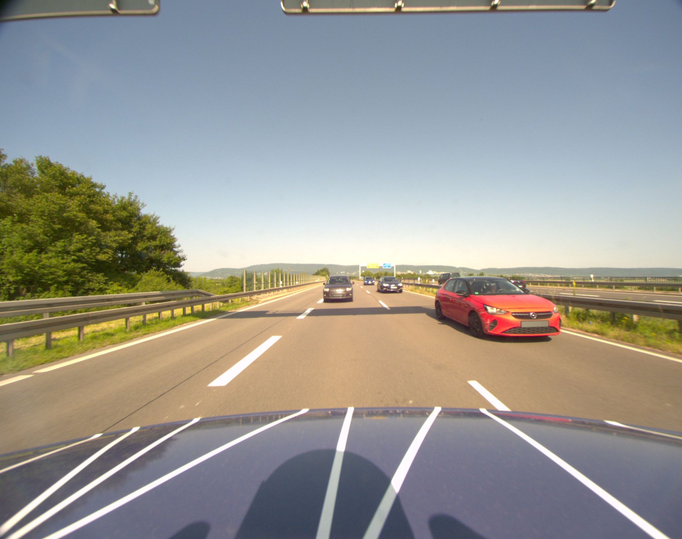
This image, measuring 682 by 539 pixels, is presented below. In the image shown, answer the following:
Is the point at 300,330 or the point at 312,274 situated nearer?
the point at 300,330

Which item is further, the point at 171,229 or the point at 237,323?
the point at 171,229

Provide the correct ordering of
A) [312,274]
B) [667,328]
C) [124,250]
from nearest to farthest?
[667,328] < [124,250] < [312,274]

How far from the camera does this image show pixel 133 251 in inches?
744

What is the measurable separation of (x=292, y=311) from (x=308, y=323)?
3999mm

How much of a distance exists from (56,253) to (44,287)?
1.93 m

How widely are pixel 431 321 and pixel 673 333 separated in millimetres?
5604

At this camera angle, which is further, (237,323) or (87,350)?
(237,323)

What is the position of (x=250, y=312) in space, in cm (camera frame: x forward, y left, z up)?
(1319, 453, -220)

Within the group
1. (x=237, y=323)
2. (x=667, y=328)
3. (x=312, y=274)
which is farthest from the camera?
(x=312, y=274)

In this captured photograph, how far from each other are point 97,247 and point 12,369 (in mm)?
11298

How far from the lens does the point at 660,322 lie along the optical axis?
4982 millimetres

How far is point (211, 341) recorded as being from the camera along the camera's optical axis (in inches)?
286

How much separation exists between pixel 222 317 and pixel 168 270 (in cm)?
1348

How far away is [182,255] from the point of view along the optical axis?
2365 cm

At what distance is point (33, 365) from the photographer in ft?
17.5

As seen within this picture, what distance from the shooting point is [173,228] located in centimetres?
2270

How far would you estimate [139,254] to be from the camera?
19.8 m

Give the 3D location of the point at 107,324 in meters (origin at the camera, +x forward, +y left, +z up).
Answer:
(7.03, 6.17, -1.46)

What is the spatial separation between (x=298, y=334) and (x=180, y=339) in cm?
343

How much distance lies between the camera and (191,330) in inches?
352

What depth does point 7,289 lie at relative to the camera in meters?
11.9

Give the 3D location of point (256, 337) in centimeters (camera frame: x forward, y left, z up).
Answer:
(748, 241, -197)
